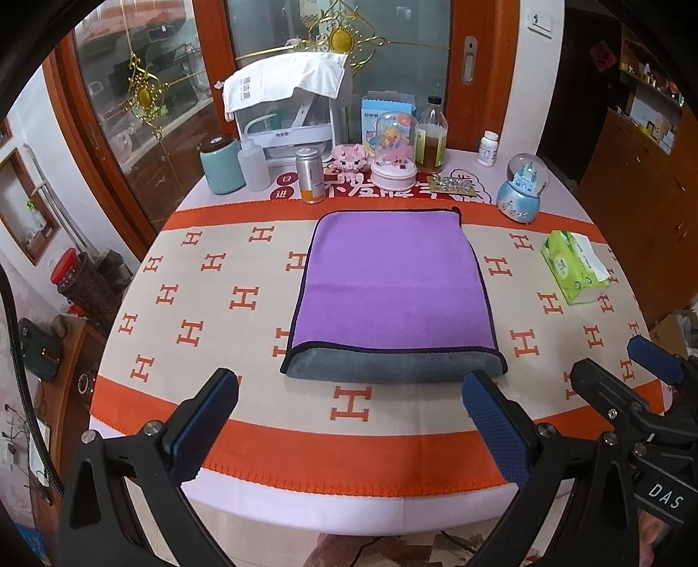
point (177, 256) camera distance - 47.9 centimetres
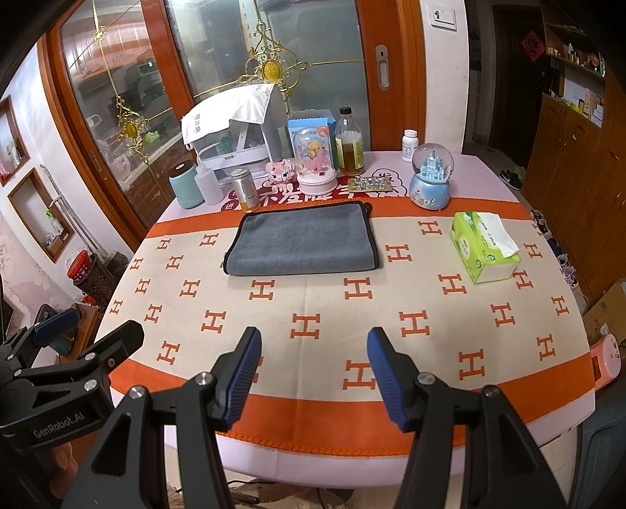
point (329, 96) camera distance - 64.4 centimetres
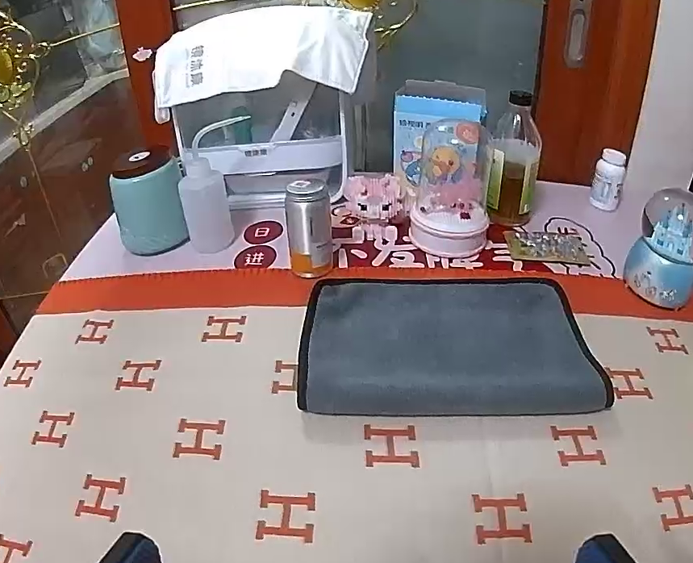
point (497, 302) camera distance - 54.4 centimetres
